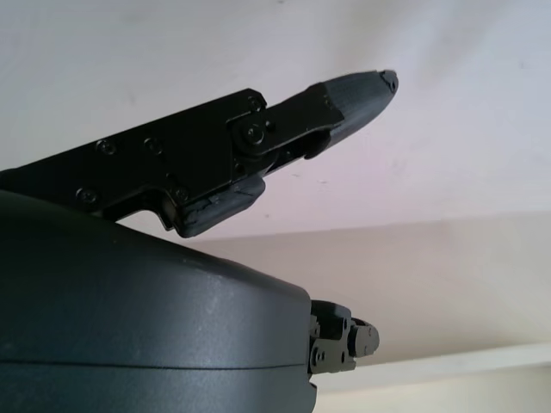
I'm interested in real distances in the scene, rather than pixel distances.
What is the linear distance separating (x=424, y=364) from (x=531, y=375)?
0.912ft

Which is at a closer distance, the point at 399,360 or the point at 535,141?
the point at 535,141

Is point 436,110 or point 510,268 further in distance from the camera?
point 510,268

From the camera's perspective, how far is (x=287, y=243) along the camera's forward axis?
0.702 m

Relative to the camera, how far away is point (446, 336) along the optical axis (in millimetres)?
703

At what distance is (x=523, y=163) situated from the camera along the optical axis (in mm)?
498

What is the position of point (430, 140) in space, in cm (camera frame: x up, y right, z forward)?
(8.7, 19.3, 43.8)

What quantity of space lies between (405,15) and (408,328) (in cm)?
61.0

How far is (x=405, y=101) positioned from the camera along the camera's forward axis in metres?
0.370

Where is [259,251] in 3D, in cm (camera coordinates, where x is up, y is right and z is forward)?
(-9.0, -4.7, 69.4)

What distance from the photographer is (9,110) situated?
0.332 meters

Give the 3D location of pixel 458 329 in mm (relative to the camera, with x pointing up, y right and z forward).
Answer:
(-256, 370, 707)

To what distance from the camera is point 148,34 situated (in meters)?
0.273

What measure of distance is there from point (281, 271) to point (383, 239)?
22.6 cm

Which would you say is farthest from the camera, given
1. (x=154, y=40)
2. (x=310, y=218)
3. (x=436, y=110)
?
(x=310, y=218)

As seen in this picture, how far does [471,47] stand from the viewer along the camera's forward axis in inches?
12.23

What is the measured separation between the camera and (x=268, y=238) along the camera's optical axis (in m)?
0.700

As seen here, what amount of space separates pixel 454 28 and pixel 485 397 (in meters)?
0.720

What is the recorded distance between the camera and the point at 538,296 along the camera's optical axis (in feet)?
2.387

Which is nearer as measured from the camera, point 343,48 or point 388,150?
point 343,48

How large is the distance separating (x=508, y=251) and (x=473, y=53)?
572 millimetres

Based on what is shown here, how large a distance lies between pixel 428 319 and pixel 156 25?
0.709 metres

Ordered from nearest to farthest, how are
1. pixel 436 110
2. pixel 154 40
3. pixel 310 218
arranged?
pixel 154 40, pixel 436 110, pixel 310 218
